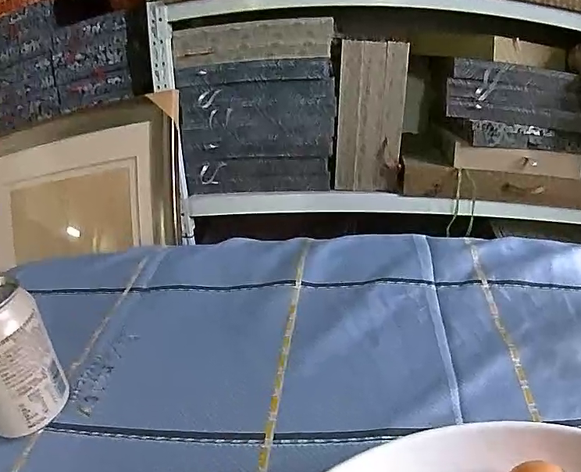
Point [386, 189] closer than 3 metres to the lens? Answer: Yes
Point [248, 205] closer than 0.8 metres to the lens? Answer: No
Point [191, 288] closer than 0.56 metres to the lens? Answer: Yes
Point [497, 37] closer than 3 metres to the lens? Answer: Yes
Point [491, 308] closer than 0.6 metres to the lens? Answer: Yes
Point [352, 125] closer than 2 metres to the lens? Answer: Yes
